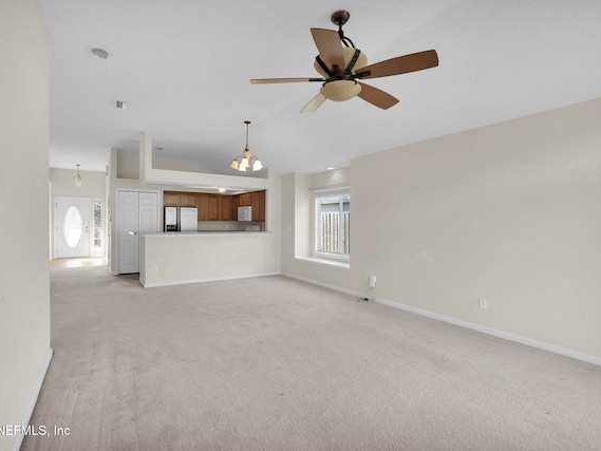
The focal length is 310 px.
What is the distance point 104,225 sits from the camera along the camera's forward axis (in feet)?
32.6

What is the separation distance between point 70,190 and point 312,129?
340 inches

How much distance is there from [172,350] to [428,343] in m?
2.63

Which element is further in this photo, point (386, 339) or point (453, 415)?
point (386, 339)

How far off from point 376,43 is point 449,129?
5.61 feet

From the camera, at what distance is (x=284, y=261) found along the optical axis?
7.30 meters

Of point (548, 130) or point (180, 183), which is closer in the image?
point (548, 130)

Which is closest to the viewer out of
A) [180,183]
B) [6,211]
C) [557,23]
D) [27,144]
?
[6,211]

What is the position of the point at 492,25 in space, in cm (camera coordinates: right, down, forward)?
(148, -154, 242)

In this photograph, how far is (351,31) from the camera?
2.54m

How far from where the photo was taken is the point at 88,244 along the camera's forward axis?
32.1 ft

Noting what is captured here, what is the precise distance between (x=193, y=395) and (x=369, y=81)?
10.6 feet

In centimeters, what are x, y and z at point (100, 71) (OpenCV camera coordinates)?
(-211, -162, 318)

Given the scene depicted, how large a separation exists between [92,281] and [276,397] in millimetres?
5713

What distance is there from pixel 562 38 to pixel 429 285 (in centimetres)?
290

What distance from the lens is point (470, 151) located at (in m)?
3.78

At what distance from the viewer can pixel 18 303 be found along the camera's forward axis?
174 centimetres

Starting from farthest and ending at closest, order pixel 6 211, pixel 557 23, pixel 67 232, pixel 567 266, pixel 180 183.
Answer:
pixel 67 232 → pixel 180 183 → pixel 567 266 → pixel 557 23 → pixel 6 211

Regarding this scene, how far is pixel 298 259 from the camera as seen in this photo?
677cm

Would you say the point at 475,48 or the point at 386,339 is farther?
the point at 386,339

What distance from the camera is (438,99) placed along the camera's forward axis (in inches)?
134

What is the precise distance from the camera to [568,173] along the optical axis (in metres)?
3.05

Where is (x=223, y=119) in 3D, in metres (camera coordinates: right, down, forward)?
(-1.20, -1.63, 4.73)
